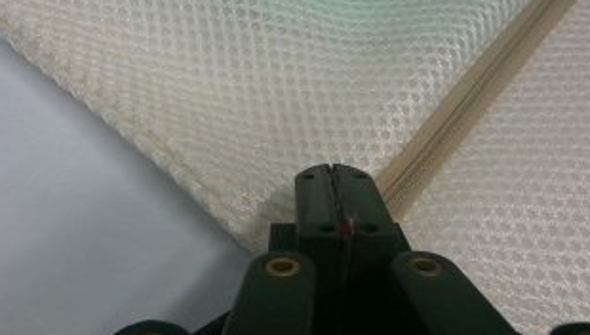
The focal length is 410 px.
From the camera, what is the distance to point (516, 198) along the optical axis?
0.369ft

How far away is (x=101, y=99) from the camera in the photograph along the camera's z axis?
120mm

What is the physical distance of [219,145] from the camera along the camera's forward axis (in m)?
0.12

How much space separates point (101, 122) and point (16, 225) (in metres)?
0.04

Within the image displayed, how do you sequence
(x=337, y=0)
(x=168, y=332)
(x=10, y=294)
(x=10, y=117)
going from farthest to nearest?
1. (x=337, y=0)
2. (x=10, y=117)
3. (x=10, y=294)
4. (x=168, y=332)

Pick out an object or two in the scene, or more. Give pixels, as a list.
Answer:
- mesh bag [286,65]

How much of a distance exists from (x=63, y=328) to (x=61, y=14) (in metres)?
0.09

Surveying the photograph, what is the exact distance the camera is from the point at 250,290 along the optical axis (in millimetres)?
64

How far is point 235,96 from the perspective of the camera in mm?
132

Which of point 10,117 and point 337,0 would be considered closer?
point 10,117

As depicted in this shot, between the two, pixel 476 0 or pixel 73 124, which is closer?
pixel 73 124

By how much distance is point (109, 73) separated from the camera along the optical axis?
0.12 metres

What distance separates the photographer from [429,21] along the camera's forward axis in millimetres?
154

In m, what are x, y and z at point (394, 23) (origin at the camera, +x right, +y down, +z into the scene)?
(0.037, -0.053, 0.155)

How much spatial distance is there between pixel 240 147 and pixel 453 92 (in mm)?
73

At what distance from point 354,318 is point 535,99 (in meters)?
0.11

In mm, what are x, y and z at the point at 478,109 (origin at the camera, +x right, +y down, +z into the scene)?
(59, -19, 135)

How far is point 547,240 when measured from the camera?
0.349ft
